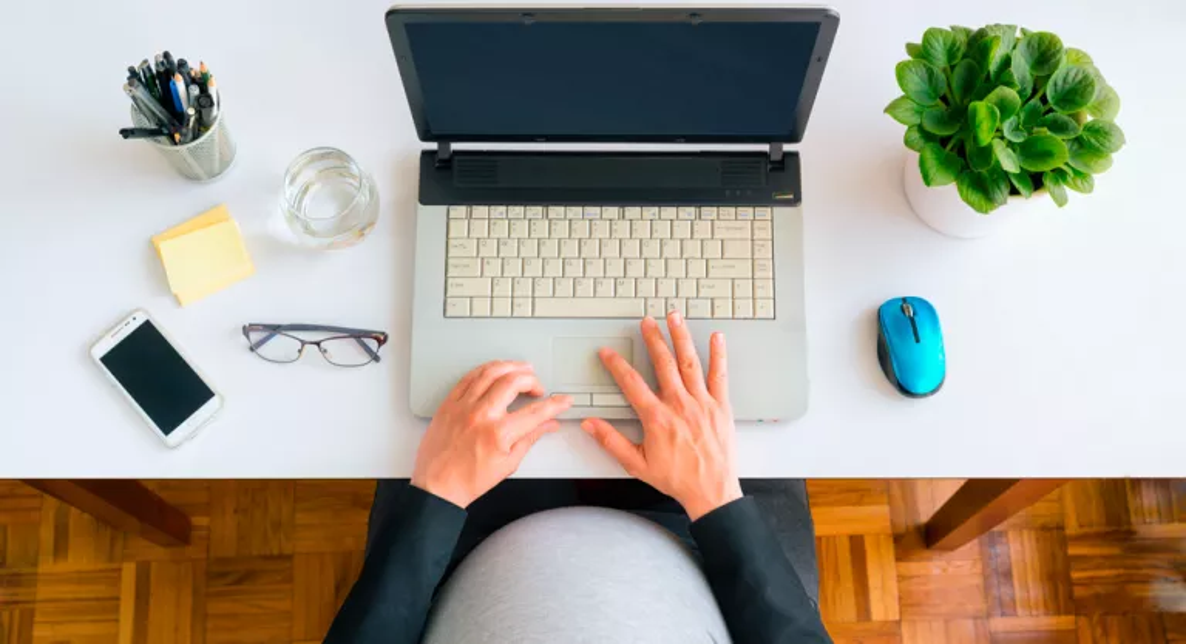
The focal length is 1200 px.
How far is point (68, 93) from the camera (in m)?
1.15
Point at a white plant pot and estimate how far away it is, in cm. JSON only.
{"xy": [959, 212], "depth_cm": 108.3}
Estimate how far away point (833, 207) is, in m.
1.13
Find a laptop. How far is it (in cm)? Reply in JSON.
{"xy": [612, 193], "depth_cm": 110.1}
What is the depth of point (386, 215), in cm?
113.2
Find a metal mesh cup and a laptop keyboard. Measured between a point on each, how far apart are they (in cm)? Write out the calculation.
Metal mesh cup: at (196, 150), depth ≈ 107.5 cm
Laptop keyboard: at (609, 261), depth ≈ 108.8 cm
Gap in the image plane ≈ 38.4 cm
Depth gap = 108.8 - 107.5 = 1.3 cm
Straight-line distance = √(gap in the image plane² + depth gap²) = √(38.4² + 1.3²) = 38.4 cm
